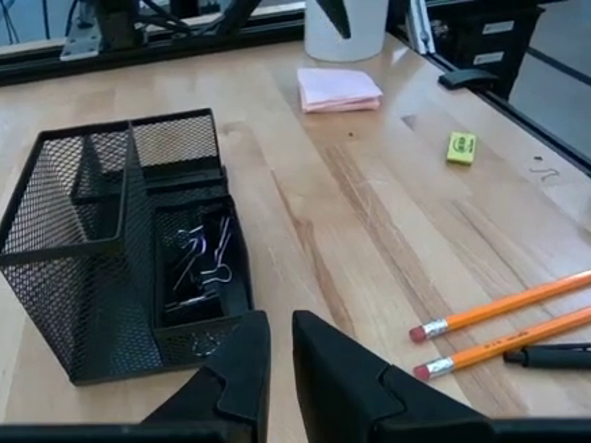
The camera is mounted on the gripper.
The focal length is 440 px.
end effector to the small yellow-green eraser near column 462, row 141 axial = 28.9 cm
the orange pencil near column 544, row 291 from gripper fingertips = 22.7 cm
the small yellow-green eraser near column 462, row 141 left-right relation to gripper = right
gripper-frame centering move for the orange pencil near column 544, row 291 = right by 17.2 cm; down by 5.7 cm
